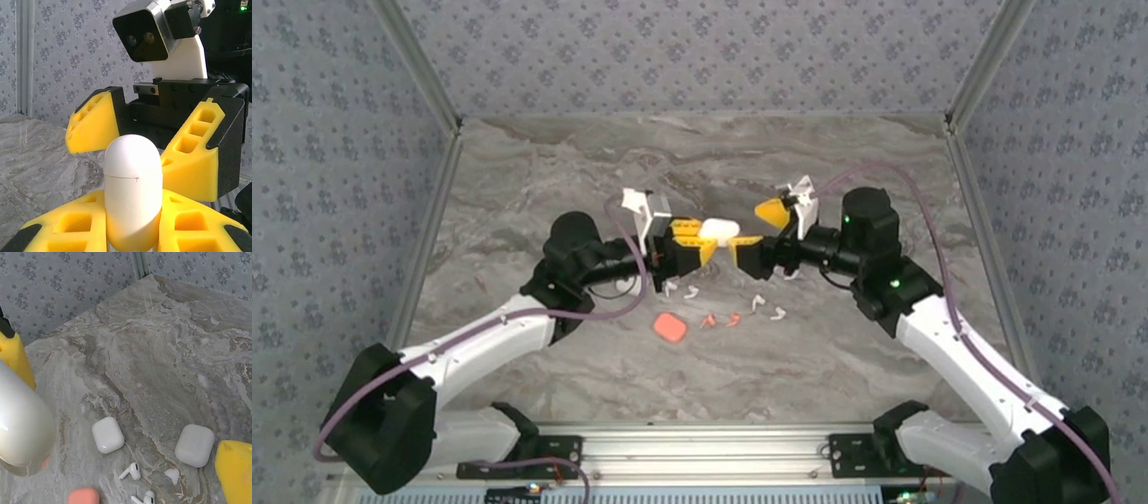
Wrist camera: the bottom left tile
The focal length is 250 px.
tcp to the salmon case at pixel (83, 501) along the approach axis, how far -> 15 cm
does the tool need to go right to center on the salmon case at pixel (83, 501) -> no
